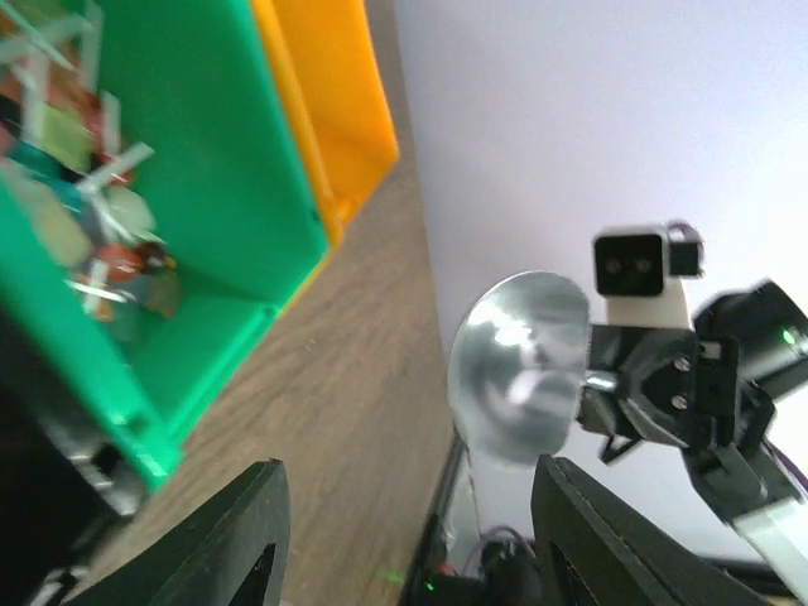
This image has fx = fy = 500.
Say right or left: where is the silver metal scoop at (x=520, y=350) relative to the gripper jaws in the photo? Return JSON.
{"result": "right"}
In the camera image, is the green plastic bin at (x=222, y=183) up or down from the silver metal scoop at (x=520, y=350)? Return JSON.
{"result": "up"}
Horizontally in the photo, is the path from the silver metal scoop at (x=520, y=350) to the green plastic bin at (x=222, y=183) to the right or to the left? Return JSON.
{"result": "left"}
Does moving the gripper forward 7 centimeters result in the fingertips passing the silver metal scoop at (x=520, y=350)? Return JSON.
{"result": false}
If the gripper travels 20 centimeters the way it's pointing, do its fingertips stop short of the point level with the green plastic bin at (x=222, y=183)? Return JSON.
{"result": false}
